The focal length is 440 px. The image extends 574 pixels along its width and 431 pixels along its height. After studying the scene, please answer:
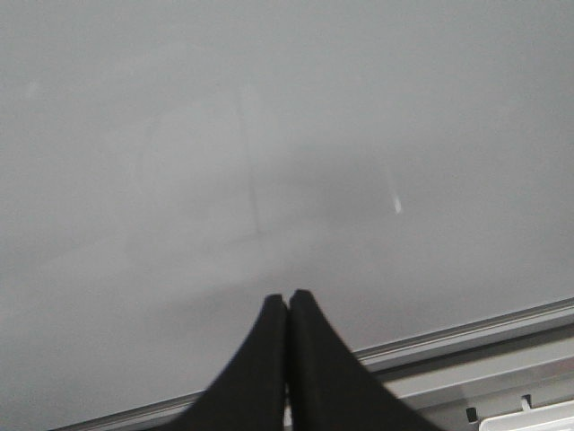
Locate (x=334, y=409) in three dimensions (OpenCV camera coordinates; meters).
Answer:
(0.006, 0.030, 0.066)

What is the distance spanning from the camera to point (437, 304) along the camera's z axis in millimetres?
263

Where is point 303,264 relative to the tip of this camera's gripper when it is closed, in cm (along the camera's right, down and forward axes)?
(0.6, 0.0, 12.1)

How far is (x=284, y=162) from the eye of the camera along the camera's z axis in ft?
0.674

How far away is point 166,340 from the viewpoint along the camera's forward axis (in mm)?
266

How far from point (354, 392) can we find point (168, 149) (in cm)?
15.8

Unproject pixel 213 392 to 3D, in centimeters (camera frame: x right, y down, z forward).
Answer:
(-1.2, 3.0, 7.1)

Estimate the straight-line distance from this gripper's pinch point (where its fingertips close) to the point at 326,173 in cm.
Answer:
10.5

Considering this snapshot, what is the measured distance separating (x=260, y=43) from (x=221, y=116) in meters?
0.035

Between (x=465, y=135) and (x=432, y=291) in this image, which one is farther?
(x=432, y=291)

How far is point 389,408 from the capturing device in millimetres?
66

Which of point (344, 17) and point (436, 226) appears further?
point (436, 226)

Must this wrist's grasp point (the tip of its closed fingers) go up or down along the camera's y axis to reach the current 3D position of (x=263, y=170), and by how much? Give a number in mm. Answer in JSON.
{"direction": "up", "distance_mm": 49}

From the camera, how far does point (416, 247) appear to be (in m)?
0.236

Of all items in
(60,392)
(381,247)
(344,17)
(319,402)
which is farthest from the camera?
(60,392)

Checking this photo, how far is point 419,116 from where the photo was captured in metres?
0.201

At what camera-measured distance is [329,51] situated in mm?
186

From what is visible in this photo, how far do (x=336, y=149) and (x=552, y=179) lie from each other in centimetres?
11.0

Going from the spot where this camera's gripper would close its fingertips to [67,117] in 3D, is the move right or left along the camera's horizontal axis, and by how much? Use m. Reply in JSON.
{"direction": "left", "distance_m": 0.098}

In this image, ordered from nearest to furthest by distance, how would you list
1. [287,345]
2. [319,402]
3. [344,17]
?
[319,402] → [287,345] → [344,17]

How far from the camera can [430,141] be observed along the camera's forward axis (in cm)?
20.7

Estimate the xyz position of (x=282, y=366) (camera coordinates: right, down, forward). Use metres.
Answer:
(-0.001, 0.029, 0.080)

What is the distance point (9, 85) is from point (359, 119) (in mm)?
150

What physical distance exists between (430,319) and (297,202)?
121 mm

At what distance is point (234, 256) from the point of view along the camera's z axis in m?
0.232
